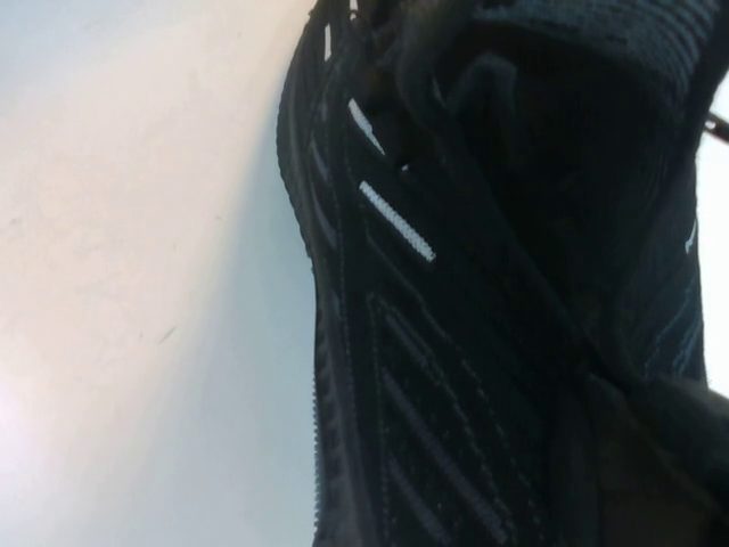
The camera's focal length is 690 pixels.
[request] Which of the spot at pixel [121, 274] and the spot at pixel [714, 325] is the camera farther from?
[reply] the spot at pixel [714, 325]
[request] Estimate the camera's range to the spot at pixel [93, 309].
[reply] roughly 9.1 inches
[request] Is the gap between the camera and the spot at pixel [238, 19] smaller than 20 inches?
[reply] yep
